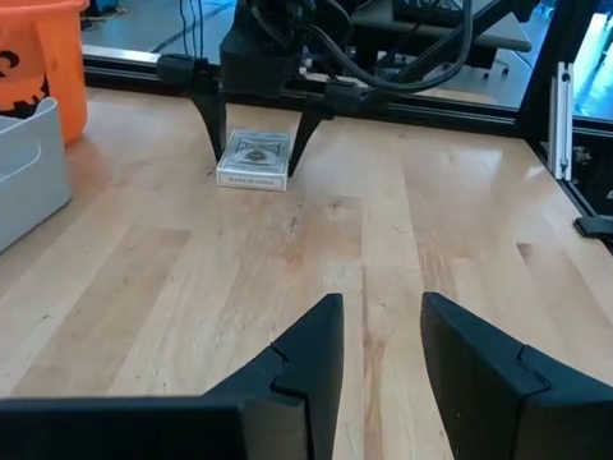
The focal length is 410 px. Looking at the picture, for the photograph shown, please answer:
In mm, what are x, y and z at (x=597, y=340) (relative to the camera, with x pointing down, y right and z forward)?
(78, 205, 273)

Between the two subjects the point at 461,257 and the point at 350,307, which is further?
the point at 461,257

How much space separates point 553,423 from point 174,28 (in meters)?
4.358

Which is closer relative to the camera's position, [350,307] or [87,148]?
[350,307]

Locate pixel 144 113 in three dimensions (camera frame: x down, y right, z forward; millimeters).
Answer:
(-144, -198, 528)

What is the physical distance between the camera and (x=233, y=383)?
63 mm

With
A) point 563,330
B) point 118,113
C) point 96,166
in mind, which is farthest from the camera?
point 118,113

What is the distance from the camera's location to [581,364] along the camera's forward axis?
25.7 centimetres

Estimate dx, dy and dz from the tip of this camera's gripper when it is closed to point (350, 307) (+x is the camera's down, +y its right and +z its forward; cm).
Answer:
(3.4, 1.2, 18.1)

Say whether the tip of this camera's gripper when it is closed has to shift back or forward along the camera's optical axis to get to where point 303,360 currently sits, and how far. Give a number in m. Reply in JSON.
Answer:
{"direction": "back", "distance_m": 0.039}

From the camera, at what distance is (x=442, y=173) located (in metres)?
0.458

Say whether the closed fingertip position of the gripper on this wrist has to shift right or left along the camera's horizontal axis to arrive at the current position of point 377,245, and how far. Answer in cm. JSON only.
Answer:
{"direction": "right", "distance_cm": 4.1}

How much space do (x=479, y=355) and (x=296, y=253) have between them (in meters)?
0.267

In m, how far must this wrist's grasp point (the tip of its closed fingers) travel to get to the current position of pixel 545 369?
0.050

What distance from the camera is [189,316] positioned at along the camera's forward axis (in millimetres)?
276

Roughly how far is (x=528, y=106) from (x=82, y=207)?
0.536 m

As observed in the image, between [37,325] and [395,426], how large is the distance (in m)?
0.222

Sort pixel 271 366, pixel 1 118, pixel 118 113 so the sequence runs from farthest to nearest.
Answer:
pixel 118 113
pixel 1 118
pixel 271 366

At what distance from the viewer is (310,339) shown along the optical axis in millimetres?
78

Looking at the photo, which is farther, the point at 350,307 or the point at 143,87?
the point at 143,87

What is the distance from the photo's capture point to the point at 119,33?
11.668ft

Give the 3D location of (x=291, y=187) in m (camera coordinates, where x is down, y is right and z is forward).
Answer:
(-0.042, -0.013, 0.411)

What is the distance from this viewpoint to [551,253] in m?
0.352

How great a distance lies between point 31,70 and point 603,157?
26.66 inches

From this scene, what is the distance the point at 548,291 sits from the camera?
0.312m

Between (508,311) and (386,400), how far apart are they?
0.126 meters

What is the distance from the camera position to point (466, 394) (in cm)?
7.4
